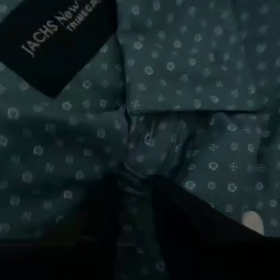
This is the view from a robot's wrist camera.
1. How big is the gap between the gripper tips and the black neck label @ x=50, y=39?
2.8 in
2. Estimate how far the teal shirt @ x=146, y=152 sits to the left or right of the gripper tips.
0.1 in right
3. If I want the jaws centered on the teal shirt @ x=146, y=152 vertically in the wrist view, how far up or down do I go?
0.7 in up
